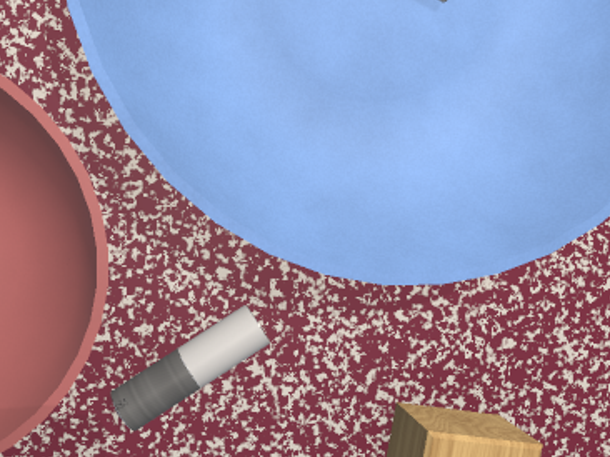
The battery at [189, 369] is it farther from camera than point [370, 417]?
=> no
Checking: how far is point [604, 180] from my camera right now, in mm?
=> approximately 195 millimeters
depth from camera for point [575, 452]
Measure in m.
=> approximately 0.238 meters
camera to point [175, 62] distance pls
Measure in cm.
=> approximately 18.1 centimeters
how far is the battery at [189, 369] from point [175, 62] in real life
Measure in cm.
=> approximately 9.0 centimeters
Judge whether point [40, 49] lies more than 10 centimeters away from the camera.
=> yes
